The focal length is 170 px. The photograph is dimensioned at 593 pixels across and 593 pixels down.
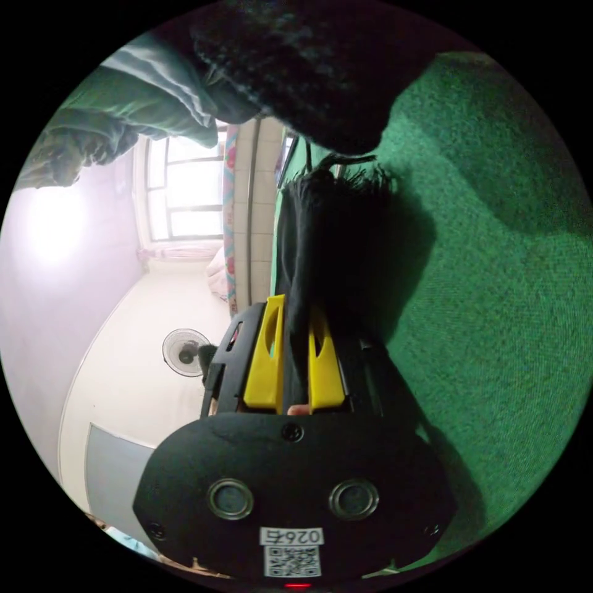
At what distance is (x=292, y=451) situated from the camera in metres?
0.040

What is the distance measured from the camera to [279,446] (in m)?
0.042

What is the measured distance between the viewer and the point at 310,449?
41 mm

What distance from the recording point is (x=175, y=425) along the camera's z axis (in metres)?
1.015

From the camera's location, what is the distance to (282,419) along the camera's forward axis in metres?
0.049

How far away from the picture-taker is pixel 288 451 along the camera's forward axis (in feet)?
0.133
